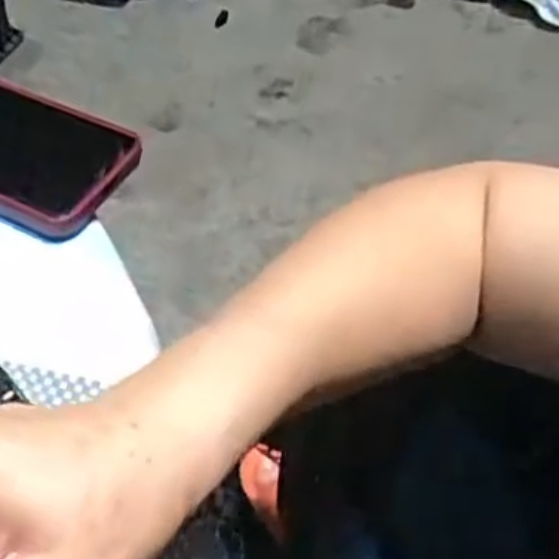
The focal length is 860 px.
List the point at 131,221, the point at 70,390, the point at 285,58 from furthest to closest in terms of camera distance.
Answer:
1. the point at 285,58
2. the point at 131,221
3. the point at 70,390

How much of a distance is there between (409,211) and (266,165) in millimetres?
1291

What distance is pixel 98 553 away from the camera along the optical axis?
0.222m

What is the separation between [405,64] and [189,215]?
1.905ft

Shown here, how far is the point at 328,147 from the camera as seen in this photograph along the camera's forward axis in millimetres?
1672

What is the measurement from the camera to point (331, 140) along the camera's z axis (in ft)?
5.499

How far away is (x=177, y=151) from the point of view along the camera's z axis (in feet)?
5.287

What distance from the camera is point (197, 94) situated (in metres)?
2.000

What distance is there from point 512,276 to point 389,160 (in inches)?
53.53

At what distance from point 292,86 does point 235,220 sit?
395mm

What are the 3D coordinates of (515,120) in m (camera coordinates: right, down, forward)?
(0.461, -0.319, 1.772)

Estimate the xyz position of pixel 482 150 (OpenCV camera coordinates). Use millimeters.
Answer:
(396, -259, 1763)

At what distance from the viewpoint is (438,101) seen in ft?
5.750

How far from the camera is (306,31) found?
1957 millimetres

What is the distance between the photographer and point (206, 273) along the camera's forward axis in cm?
145.3

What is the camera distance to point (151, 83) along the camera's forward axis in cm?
198.8

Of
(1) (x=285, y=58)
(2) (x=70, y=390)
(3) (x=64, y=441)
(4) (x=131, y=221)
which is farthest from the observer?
(1) (x=285, y=58)

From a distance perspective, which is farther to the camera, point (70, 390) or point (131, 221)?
point (131, 221)

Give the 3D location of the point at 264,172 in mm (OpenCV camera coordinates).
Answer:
(-30, -204, 1635)

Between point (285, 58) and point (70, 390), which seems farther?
point (285, 58)

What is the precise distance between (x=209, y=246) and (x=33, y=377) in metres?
1.137
